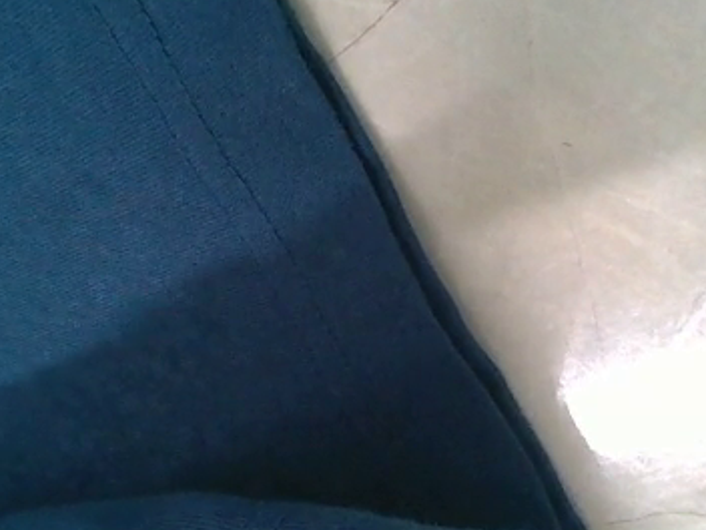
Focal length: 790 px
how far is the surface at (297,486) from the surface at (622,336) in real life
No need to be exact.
65mm.
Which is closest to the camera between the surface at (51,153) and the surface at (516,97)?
The surface at (516,97).
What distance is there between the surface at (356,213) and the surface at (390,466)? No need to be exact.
46mm.
